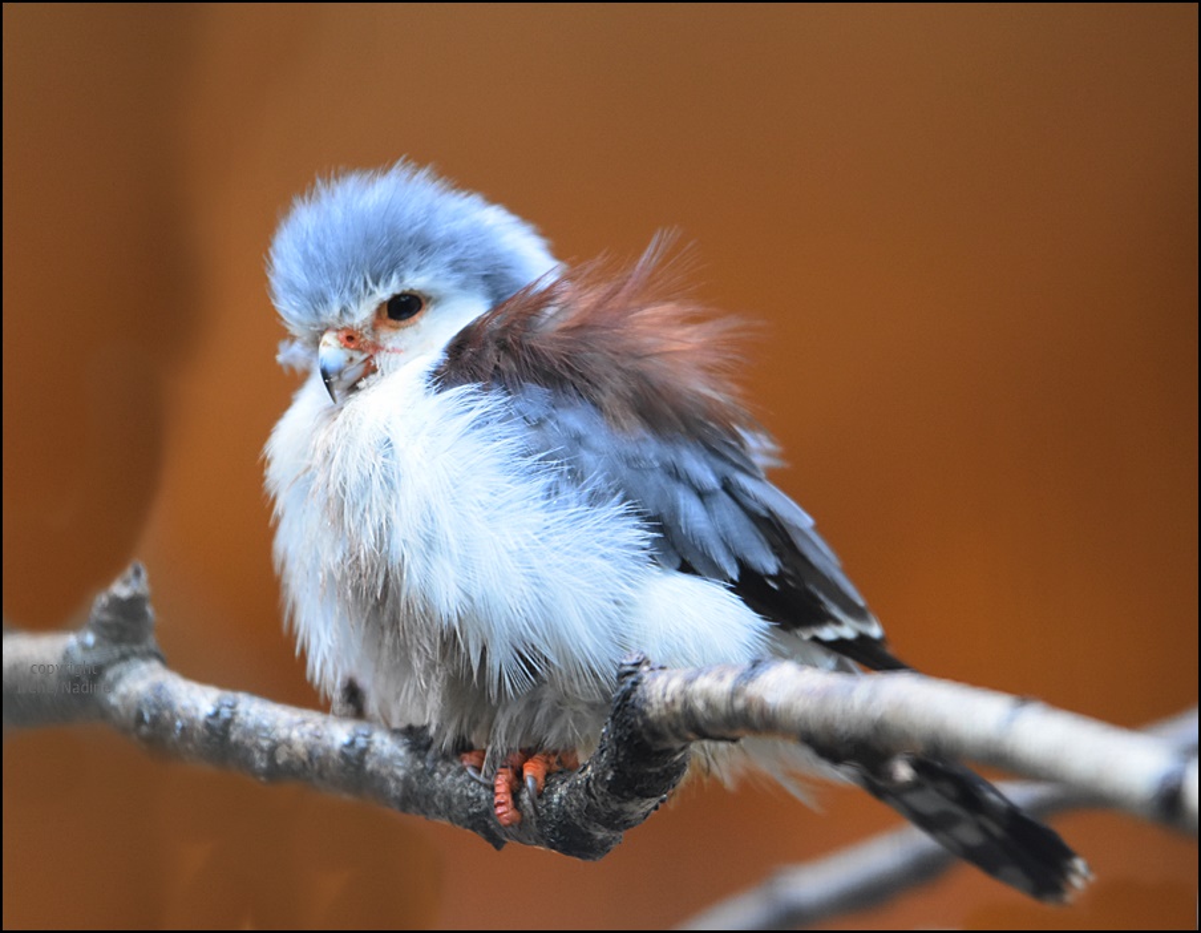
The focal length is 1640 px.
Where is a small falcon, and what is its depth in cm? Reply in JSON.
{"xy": [552, 501], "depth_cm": 27.6}
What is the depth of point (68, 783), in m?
0.366
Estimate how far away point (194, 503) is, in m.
0.346
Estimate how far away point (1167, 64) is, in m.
0.360
